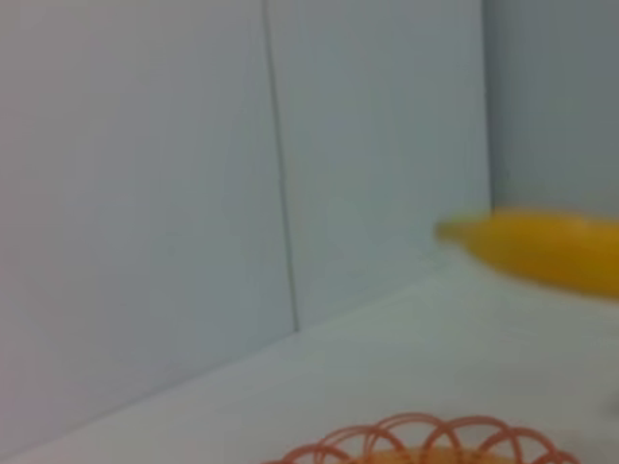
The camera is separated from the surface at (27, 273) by 0.51 metres.
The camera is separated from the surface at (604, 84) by 0.86 metres.
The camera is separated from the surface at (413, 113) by 0.81 metres.
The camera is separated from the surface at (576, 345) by 0.64 metres.
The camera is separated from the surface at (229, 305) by 0.65 metres.
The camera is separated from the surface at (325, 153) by 0.72 metres.
